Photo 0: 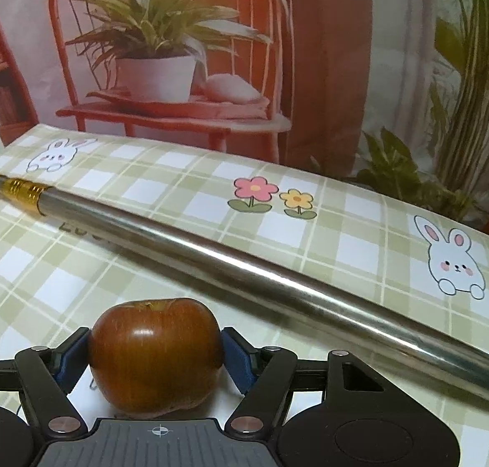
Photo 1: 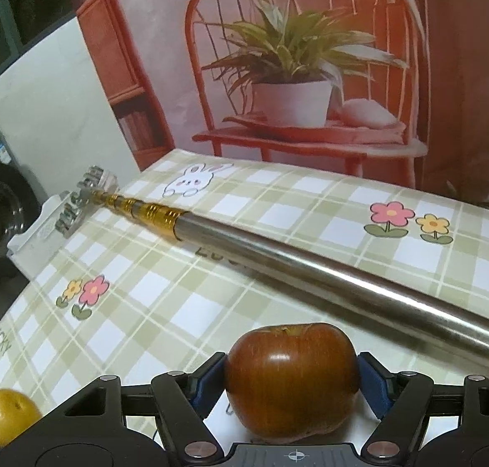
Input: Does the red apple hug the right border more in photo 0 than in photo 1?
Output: no
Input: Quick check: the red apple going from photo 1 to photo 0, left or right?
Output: left
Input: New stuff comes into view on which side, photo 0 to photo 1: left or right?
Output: left
